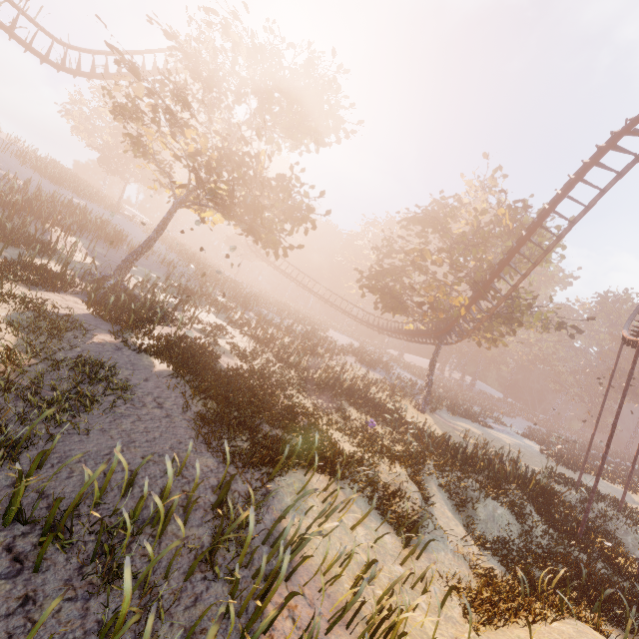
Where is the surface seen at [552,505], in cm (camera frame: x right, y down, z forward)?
(1170, 934, 1603)

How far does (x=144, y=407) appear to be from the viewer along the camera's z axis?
27.0 feet

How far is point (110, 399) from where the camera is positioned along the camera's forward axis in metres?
7.84

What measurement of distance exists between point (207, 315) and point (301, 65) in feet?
48.4

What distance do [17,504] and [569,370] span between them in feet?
314

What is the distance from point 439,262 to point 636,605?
18984 mm

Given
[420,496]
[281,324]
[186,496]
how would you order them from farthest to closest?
[281,324] > [420,496] > [186,496]

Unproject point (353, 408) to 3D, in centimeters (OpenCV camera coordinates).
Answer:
(205, 531, 1898)

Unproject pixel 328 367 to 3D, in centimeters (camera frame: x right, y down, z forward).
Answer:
(69, 350, 2311)

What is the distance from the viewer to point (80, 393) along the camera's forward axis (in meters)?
6.93

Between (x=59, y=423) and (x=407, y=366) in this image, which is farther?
(x=407, y=366)

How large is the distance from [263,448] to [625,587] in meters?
14.3

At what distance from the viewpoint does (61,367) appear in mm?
8047

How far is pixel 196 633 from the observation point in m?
3.95

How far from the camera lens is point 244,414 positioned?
9789mm

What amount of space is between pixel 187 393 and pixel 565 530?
1739 centimetres

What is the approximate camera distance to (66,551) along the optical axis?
4152 millimetres

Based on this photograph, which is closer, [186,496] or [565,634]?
[186,496]

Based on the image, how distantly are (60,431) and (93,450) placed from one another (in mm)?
659

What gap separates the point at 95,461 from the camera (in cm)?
580

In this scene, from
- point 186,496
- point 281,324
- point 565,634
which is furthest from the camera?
point 281,324

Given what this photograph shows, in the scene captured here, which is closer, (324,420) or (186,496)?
(186,496)

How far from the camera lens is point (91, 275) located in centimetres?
1515
